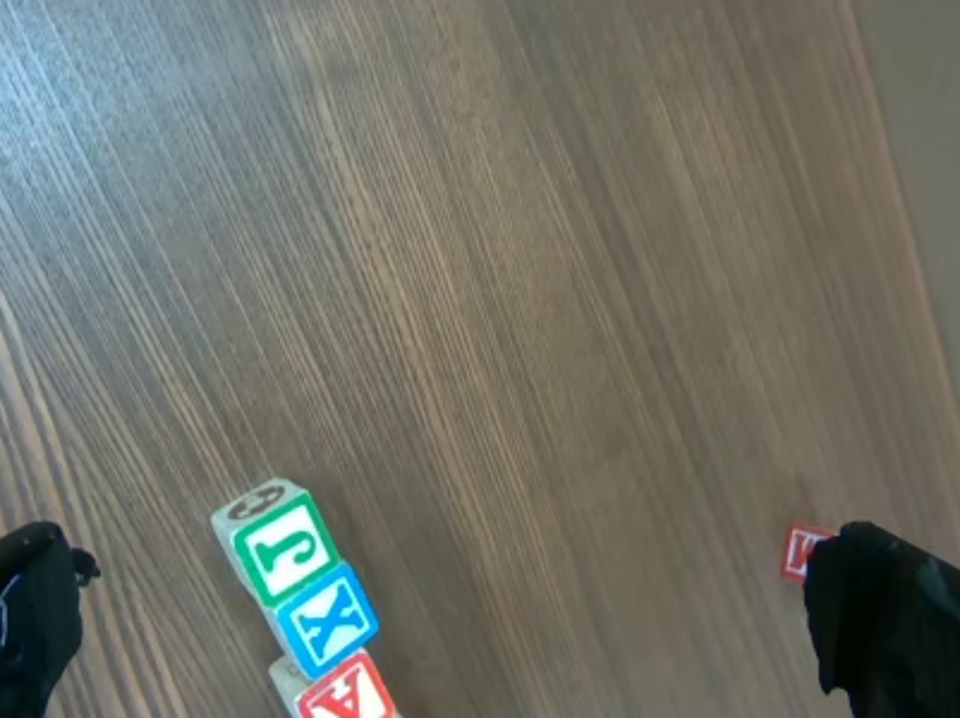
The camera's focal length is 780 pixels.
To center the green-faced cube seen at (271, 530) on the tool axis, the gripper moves 6.1 centimeters to the left and 11.3 centimeters down.
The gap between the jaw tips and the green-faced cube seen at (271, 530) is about 17.9 centimeters.
